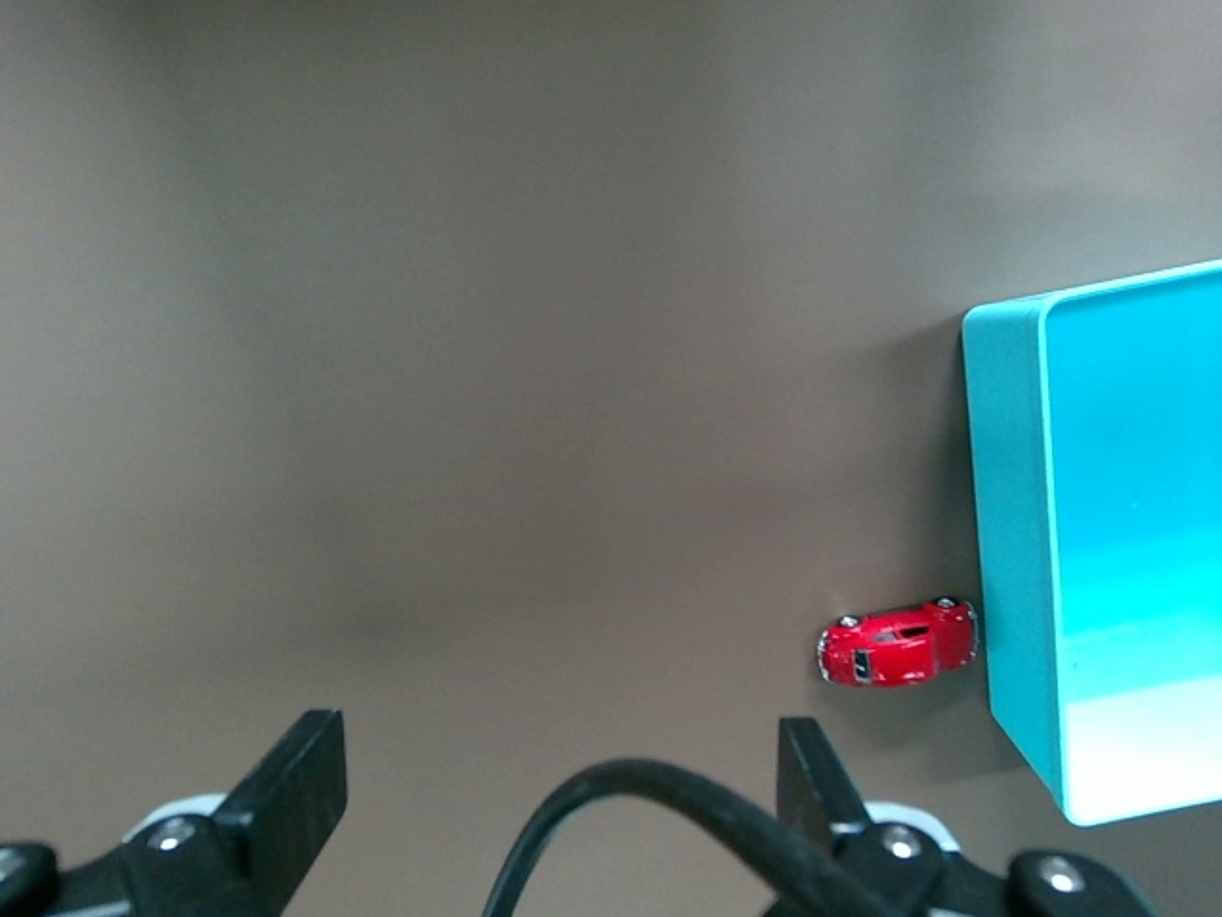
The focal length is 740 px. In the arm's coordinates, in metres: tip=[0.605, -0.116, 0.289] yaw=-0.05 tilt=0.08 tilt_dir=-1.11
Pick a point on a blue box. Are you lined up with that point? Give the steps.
Blue box: at (1093, 381)
Where the gripper would land: (573, 493)
Error right in the image ≈ 0.282 m
Error up in the image ≈ 0.056 m
Image right, in the arm's axes = (cos(yaw), sin(yaw)) = (cos(-0.05), sin(-0.05)) = (0.999, -0.050)
Image up, in the arm's axes = (-sin(yaw), cos(yaw)) = (0.050, 0.999)
Move = error right × image right + error up × image up = 0.282 × (0.999, -0.050) + 0.056 × (0.050, 0.999) = (0.285, 0.042) m
Target = tip + move = (0.605, -0.116) + (0.285, 0.042) = (0.890, -0.074) m
Length of the move = √(0.285² + 0.042²) = 0.288 m
Lined up (within 0.02 m)? 0.288 ≥ 0.02, so no
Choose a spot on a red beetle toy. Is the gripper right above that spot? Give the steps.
Red beetle toy: at (905, 644)
Where the gripper would land: (573, 493)
Error right in the image ≈ 0.174 m
Error up in the image ≈ -0.079 m
Image right, in the arm's axes = (cos(yaw), sin(yaw)) = (cos(-0.05), sin(-0.05)) = (0.999, -0.050)
Image up, in the arm's axes = (-sin(yaw), cos(yaw)) = (0.050, 0.999)
Move = error right × image right + error up × image up = 0.174 × (0.999, -0.050) + (-0.079) × (0.050, 0.999) = (0.170, -0.088) m
Target = tip + move = (0.605, -0.116) + (0.170, -0.088) = (0.775, -0.204) m
Length of the move = √(0.170² + (-0.088)²) = 0.191 m
Lined up (within 0.02 m)? 0.191 ≥ 0.02, so no
